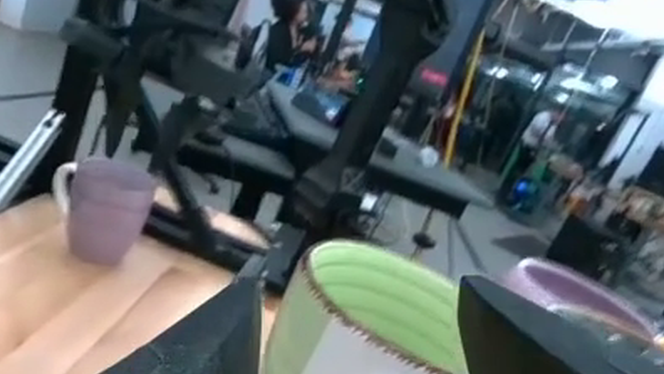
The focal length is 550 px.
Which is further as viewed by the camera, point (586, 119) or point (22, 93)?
point (586, 119)

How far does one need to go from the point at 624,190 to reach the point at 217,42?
5333 millimetres

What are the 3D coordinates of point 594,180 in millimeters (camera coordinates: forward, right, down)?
(5180, 2473, -60)

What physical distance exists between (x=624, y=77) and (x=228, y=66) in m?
5.370

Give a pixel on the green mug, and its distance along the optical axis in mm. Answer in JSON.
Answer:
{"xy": [368, 342], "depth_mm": 155}

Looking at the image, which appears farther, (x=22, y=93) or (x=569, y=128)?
(x=569, y=128)

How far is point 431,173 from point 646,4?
430.9 centimetres

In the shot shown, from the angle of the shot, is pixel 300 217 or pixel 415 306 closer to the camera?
pixel 415 306

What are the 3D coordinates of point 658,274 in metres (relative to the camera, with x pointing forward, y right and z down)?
(4.562, 2.720, 0.730)

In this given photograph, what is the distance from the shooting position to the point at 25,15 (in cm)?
455.8

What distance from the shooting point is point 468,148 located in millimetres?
5398

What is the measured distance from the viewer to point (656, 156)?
16.186 ft

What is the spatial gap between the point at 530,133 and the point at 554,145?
0.248 m

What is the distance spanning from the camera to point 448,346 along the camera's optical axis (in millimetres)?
220

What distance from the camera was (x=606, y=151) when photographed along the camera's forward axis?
5127 millimetres

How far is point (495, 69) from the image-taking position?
5173mm

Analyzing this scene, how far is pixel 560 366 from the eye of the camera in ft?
0.231

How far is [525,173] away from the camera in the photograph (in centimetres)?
534.9
